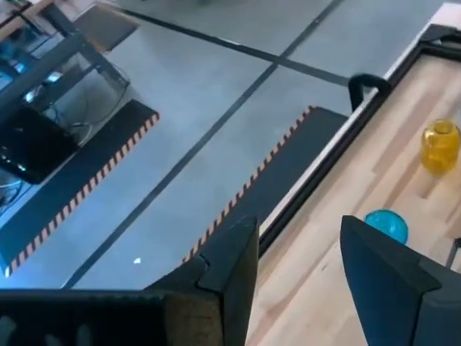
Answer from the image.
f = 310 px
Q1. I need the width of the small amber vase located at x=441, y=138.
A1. about 5.9cm

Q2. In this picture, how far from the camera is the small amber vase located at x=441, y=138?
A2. about 50.1cm

